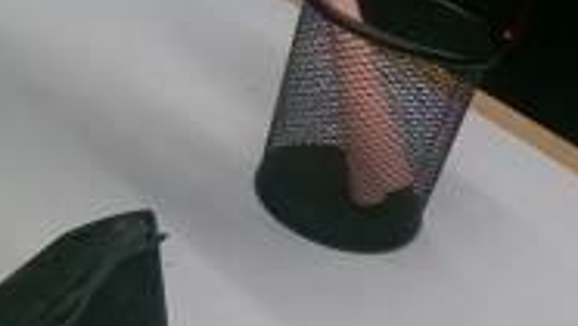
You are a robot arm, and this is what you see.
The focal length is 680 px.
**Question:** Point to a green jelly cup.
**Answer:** I'd need a view that shows the green jelly cup, and this one doesn't.

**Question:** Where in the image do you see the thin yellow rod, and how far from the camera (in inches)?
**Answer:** I don't see a thin yellow rod.

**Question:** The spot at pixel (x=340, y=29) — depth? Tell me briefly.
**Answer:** Its depth is about 10.1 in.

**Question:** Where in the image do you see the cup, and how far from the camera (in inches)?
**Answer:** (x=374, y=119), 10.5 in

